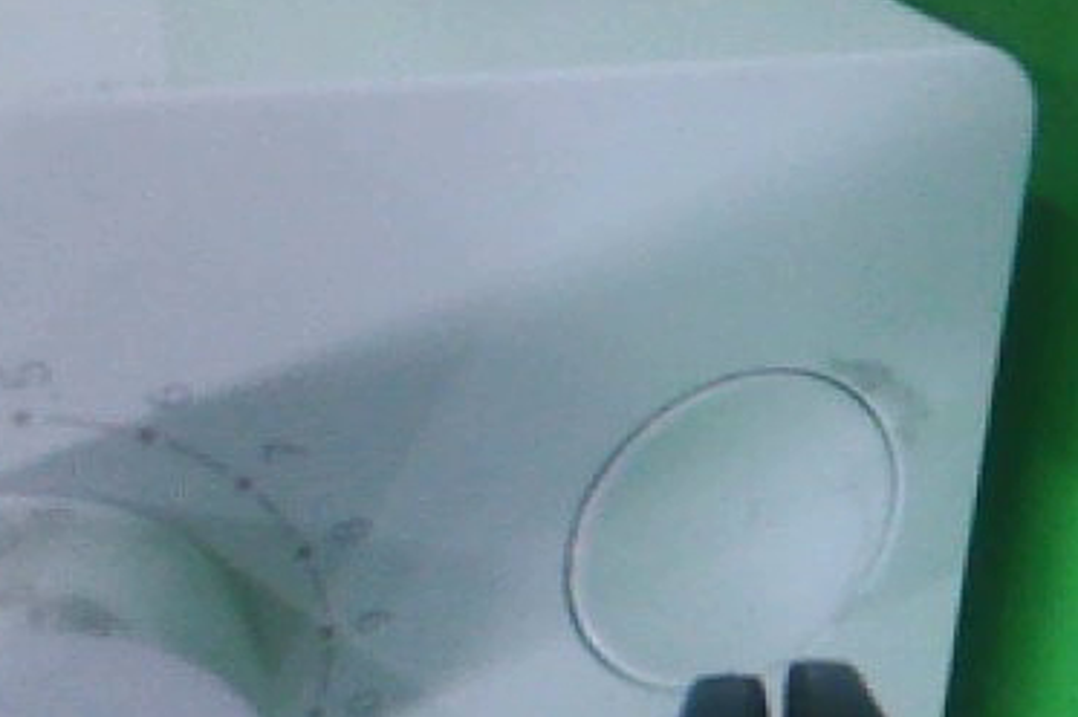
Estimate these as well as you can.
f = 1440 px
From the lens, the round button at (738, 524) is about 134 millimetres away.
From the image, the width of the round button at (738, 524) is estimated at 35 millimetres.
